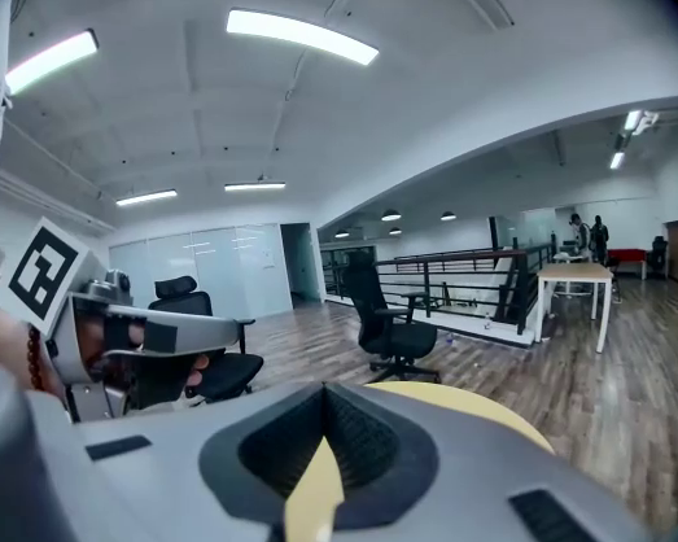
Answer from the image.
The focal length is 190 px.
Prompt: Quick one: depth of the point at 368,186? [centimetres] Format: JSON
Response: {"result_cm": 354.3}

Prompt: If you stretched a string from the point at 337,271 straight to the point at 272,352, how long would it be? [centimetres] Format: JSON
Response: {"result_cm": 313.7}

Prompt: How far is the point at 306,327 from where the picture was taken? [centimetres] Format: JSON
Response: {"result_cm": 355.3}

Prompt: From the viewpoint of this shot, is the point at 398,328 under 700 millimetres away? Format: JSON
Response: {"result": false}

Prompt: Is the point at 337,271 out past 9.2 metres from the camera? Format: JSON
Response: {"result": false}

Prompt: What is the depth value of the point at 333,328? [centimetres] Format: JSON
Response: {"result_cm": 330.2}

